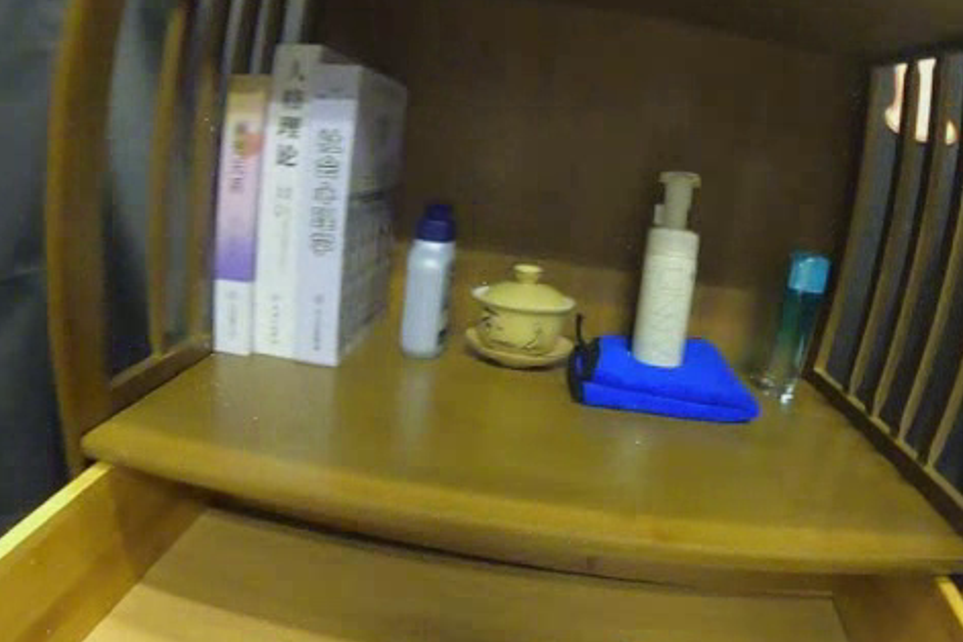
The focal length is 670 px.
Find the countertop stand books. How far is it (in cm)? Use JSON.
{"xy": [309, 209], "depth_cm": 44.8}
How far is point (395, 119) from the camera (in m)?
0.536
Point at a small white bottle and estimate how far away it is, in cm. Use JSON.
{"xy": [428, 281], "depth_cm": 50.5}
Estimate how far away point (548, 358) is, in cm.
52.0
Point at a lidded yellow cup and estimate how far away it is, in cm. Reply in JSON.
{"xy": [526, 313], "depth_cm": 50.2}
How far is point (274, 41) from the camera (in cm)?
45.4
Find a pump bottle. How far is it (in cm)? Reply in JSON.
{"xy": [667, 270], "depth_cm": 51.7}
